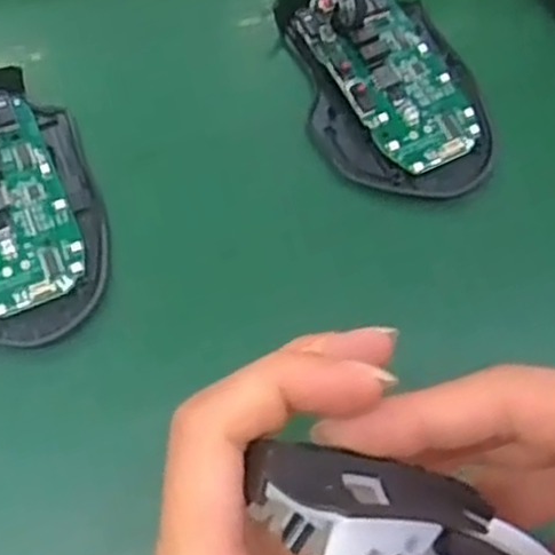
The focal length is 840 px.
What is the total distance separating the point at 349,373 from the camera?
197 millimetres

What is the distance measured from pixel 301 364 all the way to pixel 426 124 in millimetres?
182

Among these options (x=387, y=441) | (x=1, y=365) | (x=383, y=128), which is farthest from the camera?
(x=383, y=128)

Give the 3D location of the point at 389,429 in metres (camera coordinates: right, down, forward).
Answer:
(0.027, 0.036, 0.205)

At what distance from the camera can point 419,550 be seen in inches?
7.12

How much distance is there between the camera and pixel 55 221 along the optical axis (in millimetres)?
323

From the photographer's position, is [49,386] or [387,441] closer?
[387,441]

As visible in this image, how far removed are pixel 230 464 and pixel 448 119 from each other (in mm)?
208

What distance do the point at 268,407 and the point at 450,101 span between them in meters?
0.205

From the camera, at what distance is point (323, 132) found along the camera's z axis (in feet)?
1.148

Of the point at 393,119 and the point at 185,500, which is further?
the point at 393,119

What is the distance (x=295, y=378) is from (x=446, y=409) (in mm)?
38

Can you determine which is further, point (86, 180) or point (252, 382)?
point (86, 180)

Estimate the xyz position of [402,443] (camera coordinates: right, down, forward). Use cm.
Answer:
(3.0, 3.9, 20.5)

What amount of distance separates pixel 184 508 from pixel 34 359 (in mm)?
143

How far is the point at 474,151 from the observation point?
0.347 metres

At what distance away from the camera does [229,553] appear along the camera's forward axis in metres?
0.184

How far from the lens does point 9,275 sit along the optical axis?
31.3 cm

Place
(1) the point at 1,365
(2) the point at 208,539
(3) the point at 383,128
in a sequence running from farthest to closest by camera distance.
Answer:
(3) the point at 383,128
(1) the point at 1,365
(2) the point at 208,539

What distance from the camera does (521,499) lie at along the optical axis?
0.779 feet

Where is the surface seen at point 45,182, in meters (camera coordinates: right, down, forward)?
(-0.091, -0.037, 0.327)

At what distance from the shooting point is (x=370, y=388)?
7.76 inches

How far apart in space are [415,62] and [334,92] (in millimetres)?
38
